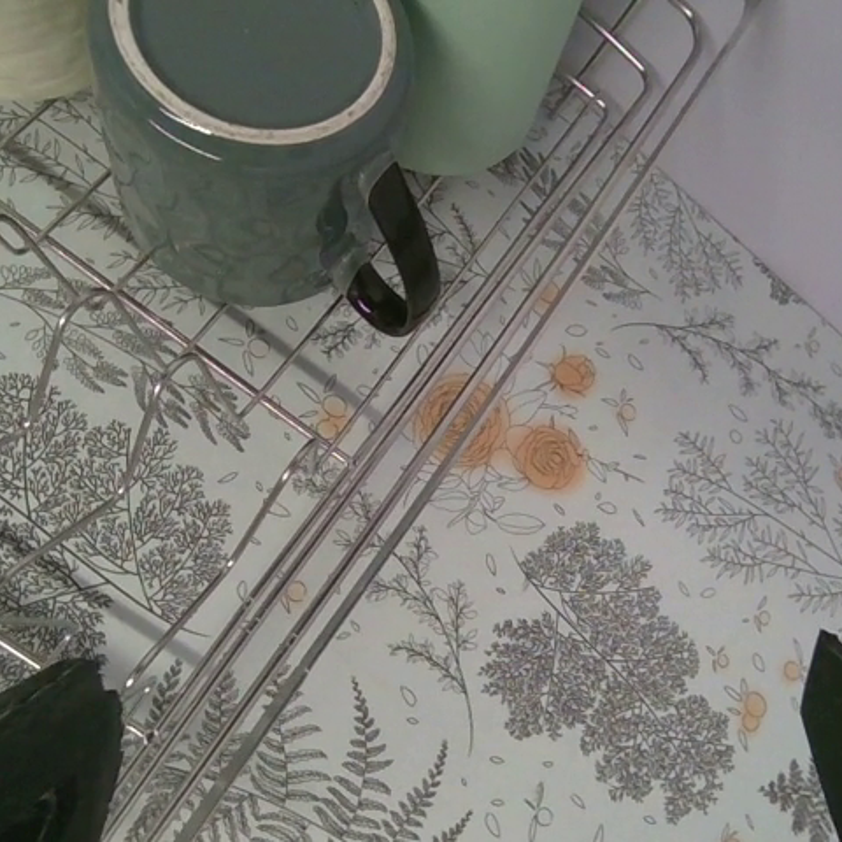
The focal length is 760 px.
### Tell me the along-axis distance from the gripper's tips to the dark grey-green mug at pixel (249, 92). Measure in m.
About 0.132m.

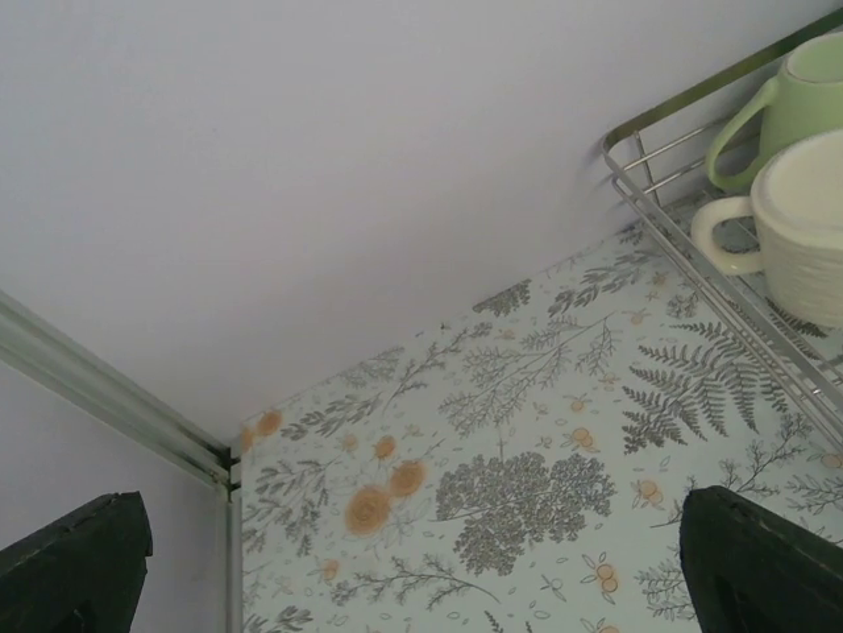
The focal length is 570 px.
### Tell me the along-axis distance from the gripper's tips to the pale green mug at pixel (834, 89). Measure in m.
About 0.307m.

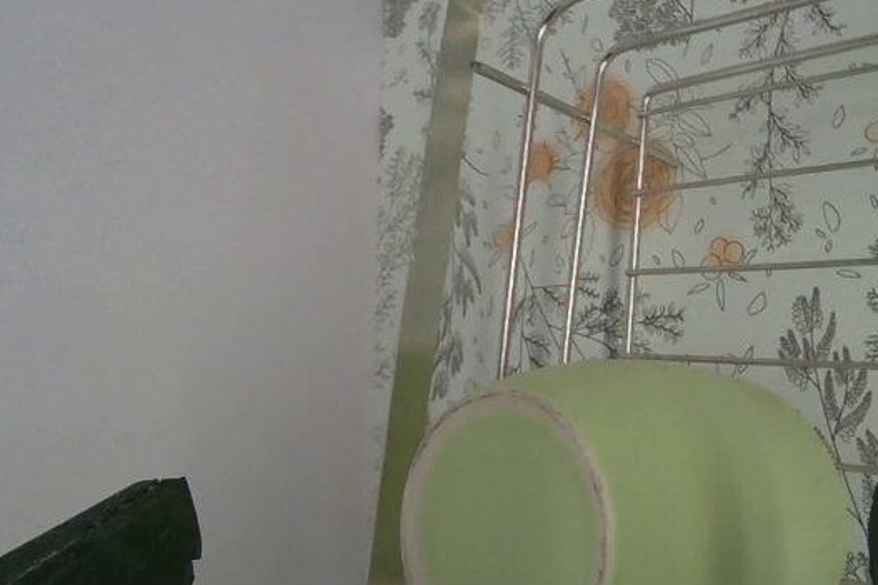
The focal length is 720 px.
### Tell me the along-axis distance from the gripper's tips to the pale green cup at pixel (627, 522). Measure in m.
About 0.027m.

